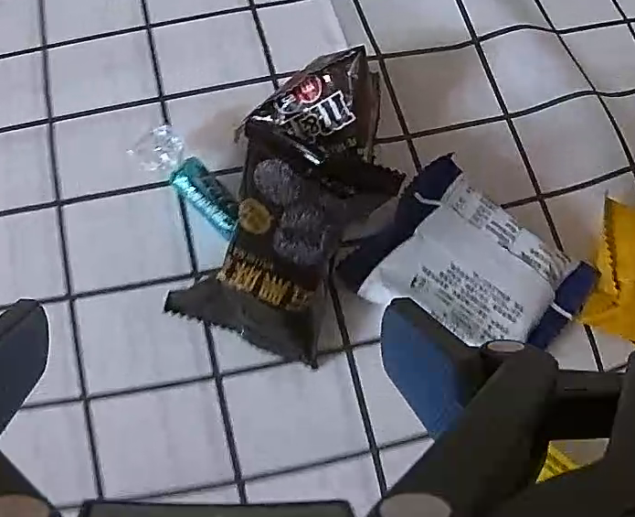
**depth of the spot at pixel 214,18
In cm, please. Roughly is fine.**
28 cm

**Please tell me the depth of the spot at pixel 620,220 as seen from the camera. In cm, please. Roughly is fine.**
25 cm

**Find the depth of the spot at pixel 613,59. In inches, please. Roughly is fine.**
12 in

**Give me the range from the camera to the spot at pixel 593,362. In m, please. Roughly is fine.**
0.25 m

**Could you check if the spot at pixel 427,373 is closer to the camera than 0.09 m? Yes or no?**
no

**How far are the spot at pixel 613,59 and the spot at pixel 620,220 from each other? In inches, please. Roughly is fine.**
4 in

